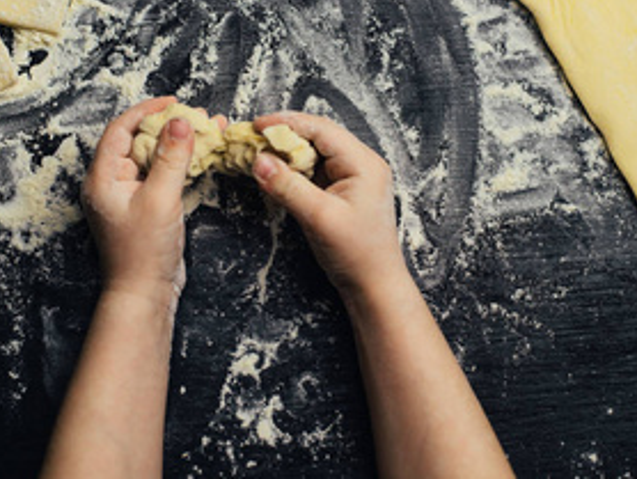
Q: Quick question, how long is the ball of dough near (x=225, y=143) in inches?
A: 4.1
Q: Where along the depth axis is the ball of dough near (x=225, y=143), counting from the camera in inches?
A: 17.7
